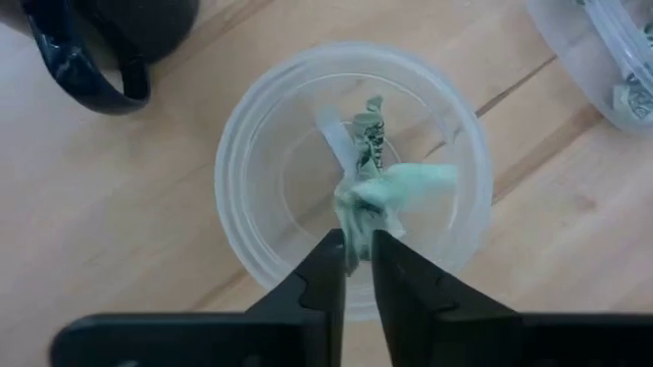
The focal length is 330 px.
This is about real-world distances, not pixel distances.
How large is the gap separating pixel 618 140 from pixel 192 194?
243mm

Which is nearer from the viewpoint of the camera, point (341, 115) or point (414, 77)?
point (414, 77)

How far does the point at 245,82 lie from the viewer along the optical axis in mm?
181

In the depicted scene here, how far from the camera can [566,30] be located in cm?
18.7

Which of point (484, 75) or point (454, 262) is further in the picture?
point (484, 75)

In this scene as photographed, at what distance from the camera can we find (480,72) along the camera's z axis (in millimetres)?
185

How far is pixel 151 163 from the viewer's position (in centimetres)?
17.9

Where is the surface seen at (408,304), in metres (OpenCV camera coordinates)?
(0.017, 0.025, 0.070)

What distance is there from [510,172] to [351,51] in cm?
11.8

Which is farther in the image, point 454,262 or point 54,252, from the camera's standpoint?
point 54,252

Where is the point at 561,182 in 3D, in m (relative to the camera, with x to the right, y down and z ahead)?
(0.132, -0.002, 0.186)

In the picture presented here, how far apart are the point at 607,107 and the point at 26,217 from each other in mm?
330

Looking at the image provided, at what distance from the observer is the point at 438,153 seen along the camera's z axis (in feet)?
0.60

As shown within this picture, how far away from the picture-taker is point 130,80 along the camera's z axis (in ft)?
0.53

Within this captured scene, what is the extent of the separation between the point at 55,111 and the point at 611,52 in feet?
1.02

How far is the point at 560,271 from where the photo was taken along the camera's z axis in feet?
0.61

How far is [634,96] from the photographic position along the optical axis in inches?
7.28
